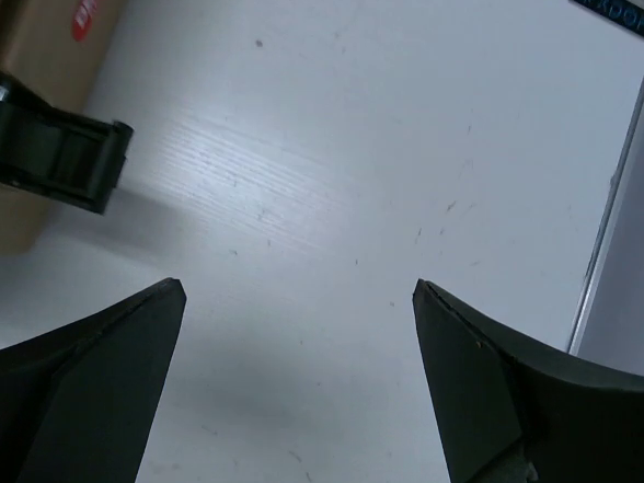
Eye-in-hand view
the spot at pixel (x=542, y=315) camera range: 43.4 cm
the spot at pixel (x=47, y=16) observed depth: 22.9 cm
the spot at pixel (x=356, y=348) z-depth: 39.5 cm
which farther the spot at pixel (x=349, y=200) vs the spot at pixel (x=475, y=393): the spot at pixel (x=349, y=200)
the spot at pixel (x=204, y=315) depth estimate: 37.0 cm
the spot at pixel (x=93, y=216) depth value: 35.4 cm
